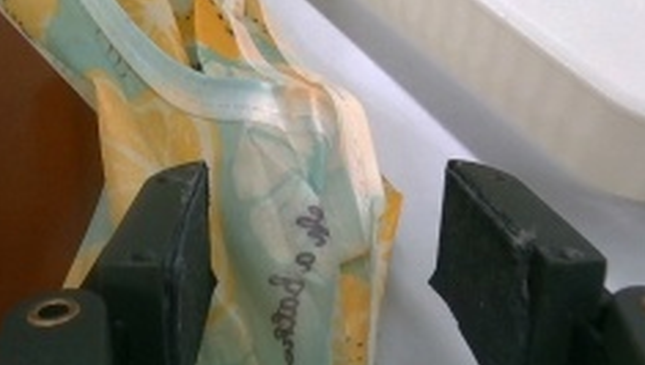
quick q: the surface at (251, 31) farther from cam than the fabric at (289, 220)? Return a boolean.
true

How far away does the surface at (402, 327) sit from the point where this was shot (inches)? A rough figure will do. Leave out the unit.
6

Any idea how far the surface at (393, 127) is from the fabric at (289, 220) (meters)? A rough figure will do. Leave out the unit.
0.08

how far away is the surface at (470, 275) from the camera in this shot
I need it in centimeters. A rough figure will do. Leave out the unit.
9

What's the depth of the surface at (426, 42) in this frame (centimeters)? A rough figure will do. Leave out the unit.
17

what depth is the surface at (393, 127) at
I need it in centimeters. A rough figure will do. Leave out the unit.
17

